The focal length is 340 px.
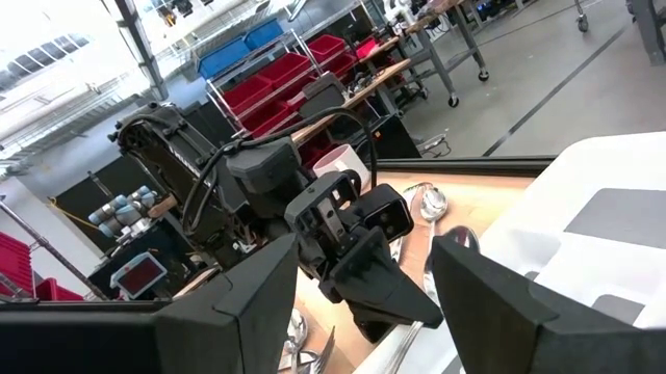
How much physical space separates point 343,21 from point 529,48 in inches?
89.92

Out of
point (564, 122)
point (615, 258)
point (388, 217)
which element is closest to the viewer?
point (615, 258)

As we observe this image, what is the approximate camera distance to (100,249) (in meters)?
3.615

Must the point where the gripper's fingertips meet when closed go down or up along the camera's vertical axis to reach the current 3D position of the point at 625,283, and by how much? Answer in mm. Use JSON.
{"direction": "down", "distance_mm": 41}

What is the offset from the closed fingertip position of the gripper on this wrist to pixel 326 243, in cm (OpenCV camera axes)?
(-1.7, 2.5, 16.0)

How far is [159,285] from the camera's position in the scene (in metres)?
2.616

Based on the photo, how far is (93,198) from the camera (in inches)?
140.73

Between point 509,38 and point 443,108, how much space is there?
6.419 feet

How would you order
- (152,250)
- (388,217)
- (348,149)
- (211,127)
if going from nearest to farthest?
(388,217)
(348,149)
(152,250)
(211,127)

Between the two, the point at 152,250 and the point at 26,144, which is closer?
the point at 152,250

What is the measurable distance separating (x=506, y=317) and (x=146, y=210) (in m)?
3.167

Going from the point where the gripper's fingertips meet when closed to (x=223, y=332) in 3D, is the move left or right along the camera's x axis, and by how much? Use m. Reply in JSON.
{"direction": "left", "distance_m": 0.027}

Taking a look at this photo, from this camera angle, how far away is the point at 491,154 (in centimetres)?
236.6

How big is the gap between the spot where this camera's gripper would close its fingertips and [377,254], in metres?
0.171

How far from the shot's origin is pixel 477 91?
3747 mm

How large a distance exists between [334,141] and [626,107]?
8.051 feet

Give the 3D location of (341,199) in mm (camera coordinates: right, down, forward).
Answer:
(6, 9, 272)

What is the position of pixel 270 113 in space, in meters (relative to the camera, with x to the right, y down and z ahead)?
(-0.714, -0.835, 3.724)

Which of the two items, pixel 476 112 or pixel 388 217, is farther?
pixel 476 112

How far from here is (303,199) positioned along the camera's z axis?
0.252 m

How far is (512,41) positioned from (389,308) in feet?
17.905

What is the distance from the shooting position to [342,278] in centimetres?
26.2

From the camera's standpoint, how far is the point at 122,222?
2556 mm

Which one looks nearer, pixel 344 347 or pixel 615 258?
pixel 615 258

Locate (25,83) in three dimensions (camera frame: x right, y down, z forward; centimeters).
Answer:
(-310.0, -106.1, 335.1)

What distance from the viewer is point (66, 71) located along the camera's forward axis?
11.372 feet

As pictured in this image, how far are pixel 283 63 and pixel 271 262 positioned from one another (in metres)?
3.933
